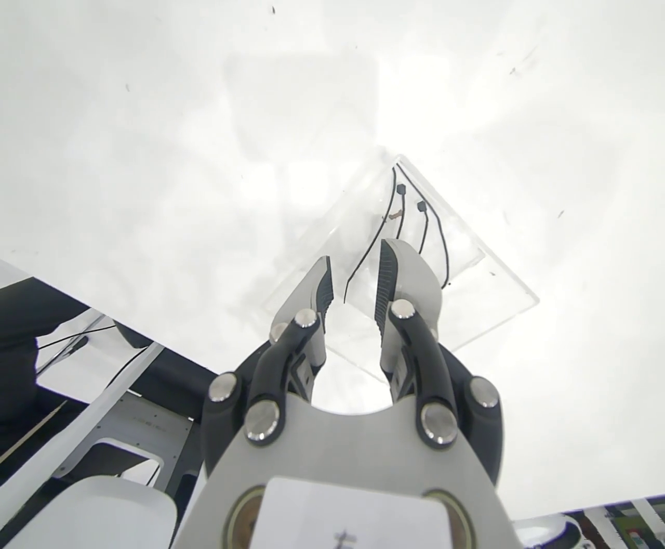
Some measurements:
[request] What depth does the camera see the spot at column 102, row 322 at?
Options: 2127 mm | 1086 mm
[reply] 1086 mm
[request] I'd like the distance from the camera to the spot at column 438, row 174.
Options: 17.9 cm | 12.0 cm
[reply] 12.0 cm
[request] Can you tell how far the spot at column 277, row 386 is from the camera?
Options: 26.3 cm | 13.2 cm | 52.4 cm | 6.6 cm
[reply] 6.6 cm
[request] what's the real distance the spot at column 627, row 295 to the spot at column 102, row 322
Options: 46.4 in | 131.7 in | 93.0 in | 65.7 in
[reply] 65.7 in
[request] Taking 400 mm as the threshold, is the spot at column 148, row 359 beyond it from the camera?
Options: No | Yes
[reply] Yes
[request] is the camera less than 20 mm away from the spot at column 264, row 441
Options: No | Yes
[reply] No
